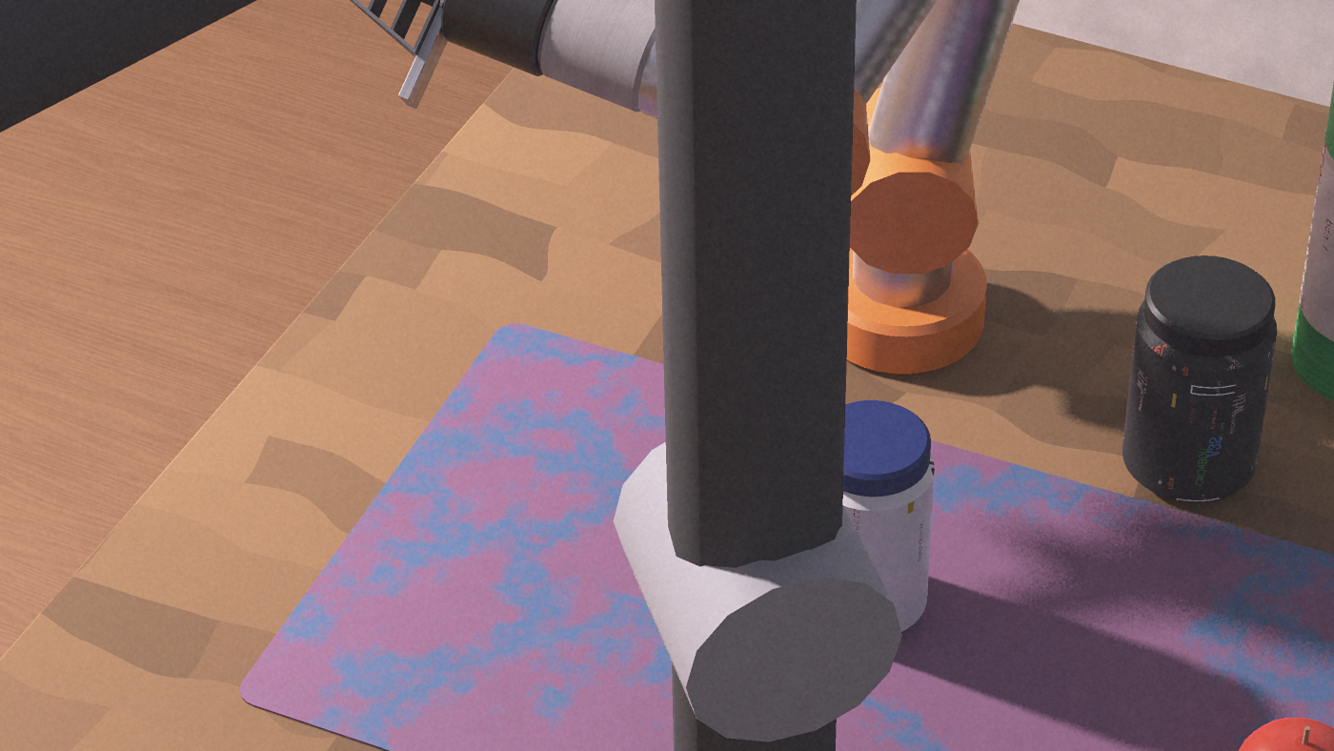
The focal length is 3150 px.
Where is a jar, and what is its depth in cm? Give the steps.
Position in the image: (1200, 378)
Opposite edges: (1184, 501), (1215, 256)
Size in pixels = √((1215 − 1184)² + (501 − 256)²) = 247 px
Real size ≈ 13.0 cm
Depth = focal length × real size ÷ size in pixels = 3150 × 13.0 ÷ 247 = 165.8 cm
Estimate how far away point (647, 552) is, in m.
1.32
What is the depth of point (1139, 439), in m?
1.64
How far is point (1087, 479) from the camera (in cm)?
166.4
